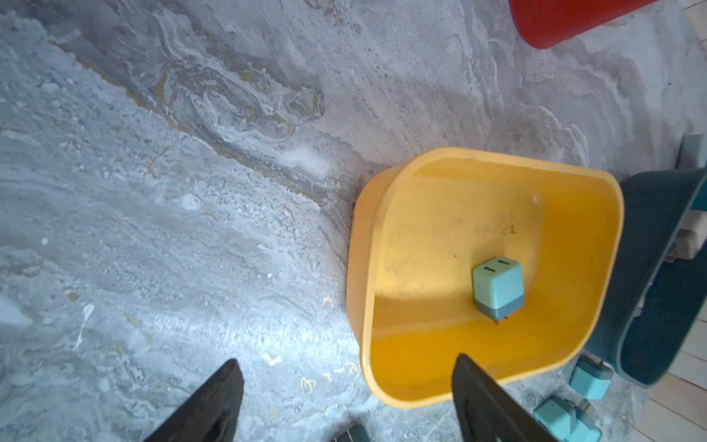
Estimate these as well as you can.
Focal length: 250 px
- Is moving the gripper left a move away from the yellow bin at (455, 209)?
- Yes
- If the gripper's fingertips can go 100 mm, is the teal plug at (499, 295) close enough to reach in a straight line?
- No
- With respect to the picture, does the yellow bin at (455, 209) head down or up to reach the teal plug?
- Down
